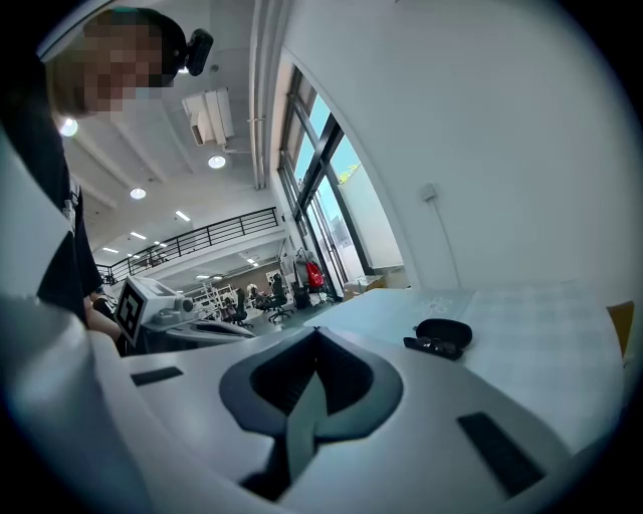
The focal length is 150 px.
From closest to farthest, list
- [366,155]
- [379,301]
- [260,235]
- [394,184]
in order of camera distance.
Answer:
[379,301]
[394,184]
[366,155]
[260,235]

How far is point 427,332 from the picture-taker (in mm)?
362

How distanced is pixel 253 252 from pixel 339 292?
11.371ft

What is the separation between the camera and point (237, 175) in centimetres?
488.0

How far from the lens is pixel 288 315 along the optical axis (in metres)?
3.675

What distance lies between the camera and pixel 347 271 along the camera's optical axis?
108.63 inches

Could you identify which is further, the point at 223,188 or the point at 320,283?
the point at 223,188

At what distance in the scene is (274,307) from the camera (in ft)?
12.637

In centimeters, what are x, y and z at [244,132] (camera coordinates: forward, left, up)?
(344.2, 217.6, 352.9)

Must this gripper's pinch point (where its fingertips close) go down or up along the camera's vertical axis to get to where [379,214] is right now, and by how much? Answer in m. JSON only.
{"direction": "up", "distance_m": 0.495}

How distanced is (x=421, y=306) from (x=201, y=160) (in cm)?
614.9

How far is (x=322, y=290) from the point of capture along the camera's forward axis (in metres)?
3.355

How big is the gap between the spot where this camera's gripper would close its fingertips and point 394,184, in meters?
1.147

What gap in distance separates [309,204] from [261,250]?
2817mm

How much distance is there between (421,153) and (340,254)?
7.210ft

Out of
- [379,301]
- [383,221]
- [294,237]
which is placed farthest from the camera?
[294,237]

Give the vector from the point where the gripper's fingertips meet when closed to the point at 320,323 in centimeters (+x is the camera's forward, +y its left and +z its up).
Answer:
(70.3, -1.6, -34.8)

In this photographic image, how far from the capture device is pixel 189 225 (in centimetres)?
436.0

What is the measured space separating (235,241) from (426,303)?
539.2 cm

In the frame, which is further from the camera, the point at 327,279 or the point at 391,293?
the point at 327,279

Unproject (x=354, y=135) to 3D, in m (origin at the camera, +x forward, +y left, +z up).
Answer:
(1.084, -0.296, 1.009)

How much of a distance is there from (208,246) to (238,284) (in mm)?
1677

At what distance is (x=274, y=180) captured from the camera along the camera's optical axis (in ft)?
15.102

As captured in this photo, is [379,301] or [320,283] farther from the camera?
[320,283]

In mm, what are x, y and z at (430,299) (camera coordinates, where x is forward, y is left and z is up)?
(567, -491, -207)

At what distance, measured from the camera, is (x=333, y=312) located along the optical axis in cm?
93.5

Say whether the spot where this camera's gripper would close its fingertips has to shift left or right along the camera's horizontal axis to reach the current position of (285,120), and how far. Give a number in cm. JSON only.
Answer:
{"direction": "left", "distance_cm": 83.6}
